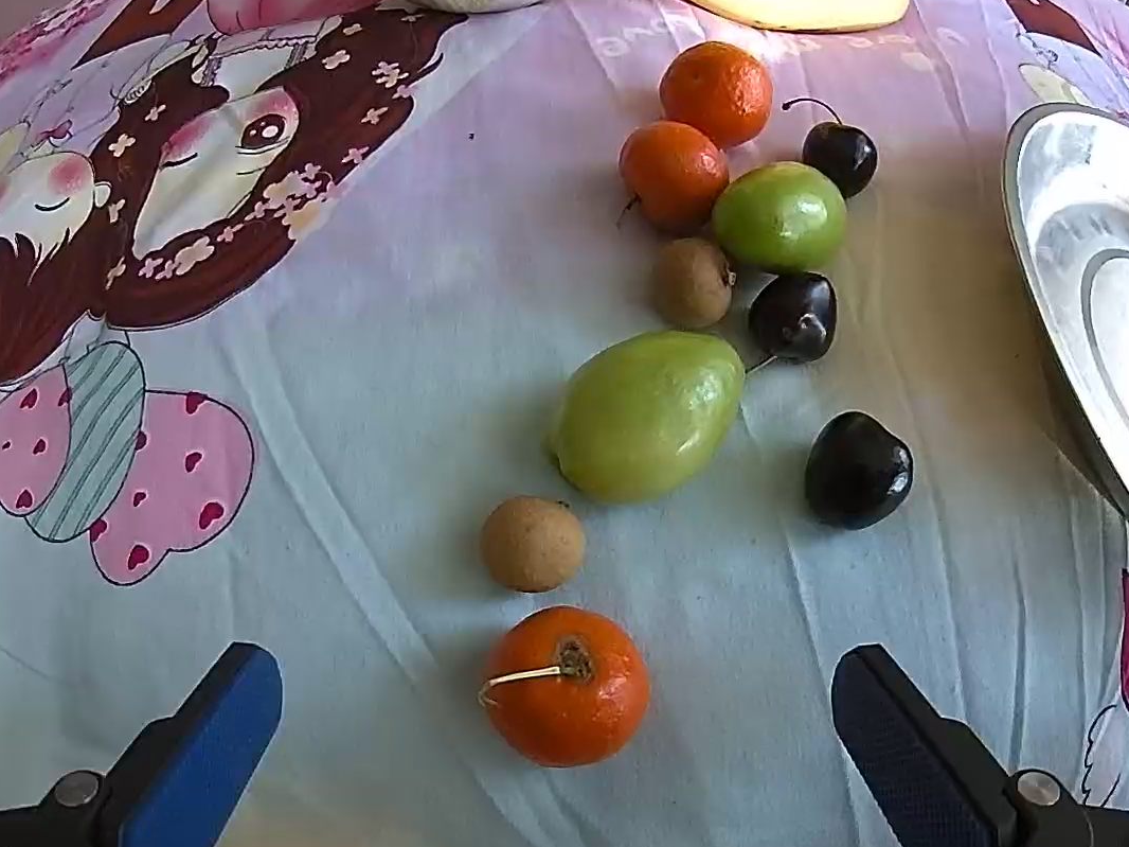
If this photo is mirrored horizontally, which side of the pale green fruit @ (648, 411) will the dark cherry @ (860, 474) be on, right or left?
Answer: left
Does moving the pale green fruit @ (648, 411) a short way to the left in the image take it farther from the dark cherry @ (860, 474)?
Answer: yes
